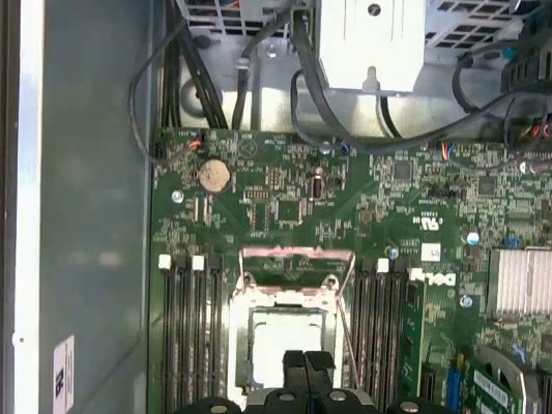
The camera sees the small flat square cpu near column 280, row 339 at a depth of 265 mm.
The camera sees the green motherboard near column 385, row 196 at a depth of 273 mm.
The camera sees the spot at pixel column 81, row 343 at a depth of 175 mm.
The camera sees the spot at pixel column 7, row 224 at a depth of 118 mm.
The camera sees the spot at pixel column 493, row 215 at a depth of 275 mm.
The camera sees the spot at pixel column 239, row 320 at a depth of 270 mm.
